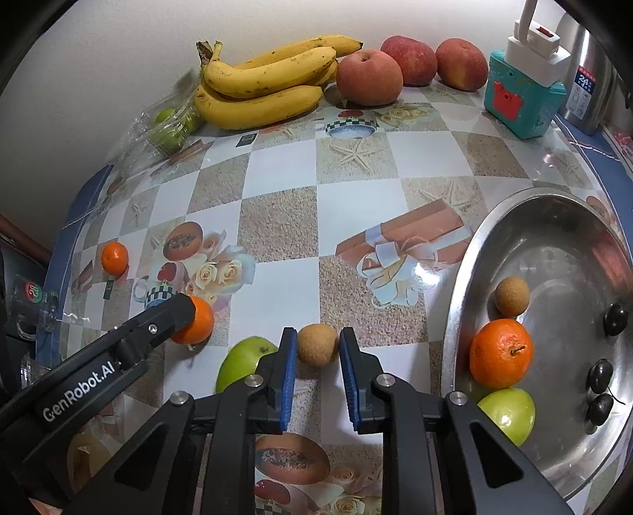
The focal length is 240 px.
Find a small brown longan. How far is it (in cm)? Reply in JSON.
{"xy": [317, 344], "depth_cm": 12.4}
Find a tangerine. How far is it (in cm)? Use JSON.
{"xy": [501, 353], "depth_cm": 9.0}
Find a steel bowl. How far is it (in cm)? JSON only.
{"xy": [467, 253], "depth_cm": 11.1}
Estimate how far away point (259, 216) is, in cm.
18.8
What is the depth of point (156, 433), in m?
0.049
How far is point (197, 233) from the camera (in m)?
0.201
